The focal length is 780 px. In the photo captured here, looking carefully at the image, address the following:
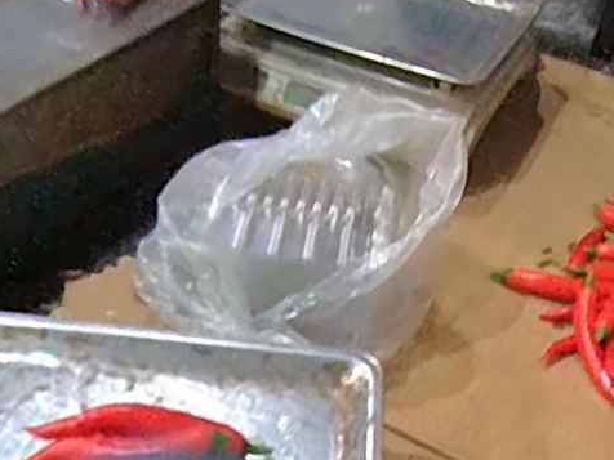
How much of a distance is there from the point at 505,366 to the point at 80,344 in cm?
34.0

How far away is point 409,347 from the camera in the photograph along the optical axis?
0.640 m

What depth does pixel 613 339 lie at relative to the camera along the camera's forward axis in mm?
631

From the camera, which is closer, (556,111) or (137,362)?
(137,362)

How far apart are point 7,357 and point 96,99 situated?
285 mm

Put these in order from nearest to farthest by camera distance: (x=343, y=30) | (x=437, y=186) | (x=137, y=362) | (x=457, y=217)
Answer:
(x=137, y=362) → (x=437, y=186) → (x=457, y=217) → (x=343, y=30)

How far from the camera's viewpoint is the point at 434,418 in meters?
0.595

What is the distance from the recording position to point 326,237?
658 mm

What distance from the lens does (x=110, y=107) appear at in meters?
0.715

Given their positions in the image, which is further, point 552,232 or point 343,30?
point 343,30

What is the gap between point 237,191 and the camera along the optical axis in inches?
20.97

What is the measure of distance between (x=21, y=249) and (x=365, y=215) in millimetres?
309

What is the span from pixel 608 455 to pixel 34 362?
0.417m

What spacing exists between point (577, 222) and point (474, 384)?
267 millimetres

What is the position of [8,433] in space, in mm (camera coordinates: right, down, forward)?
(-175, 119, 457)

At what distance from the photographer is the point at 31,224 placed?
2.281 feet

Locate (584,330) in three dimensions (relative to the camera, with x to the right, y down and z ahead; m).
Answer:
(0.229, 0.083, 0.642)

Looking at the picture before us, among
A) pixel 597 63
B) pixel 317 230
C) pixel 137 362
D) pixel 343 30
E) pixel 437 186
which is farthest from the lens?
pixel 597 63

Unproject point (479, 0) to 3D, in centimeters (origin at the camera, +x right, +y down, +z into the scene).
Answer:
(20.3, -27.1, 91.8)

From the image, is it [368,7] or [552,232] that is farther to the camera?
[368,7]

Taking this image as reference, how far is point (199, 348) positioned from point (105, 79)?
0.310 meters

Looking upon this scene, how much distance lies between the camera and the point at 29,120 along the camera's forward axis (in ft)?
2.115

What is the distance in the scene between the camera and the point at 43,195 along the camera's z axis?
69.4 cm
